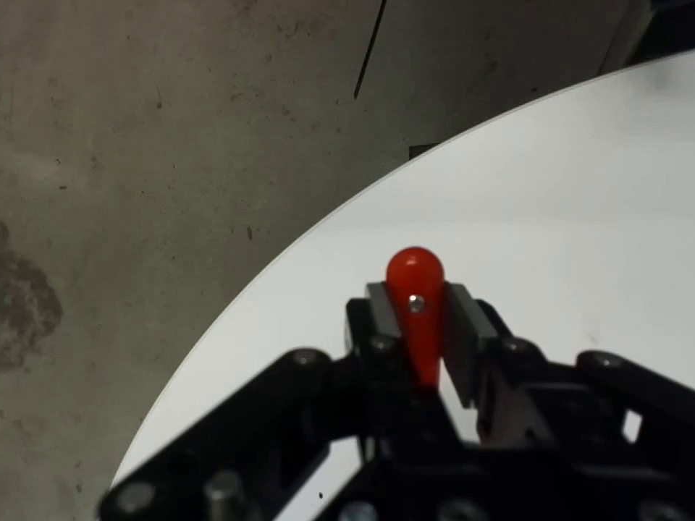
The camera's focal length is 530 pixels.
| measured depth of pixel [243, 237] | 113.5 cm. |
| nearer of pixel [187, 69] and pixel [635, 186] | Pixel [635, 186]. |
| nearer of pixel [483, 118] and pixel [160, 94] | Pixel [483, 118]. |
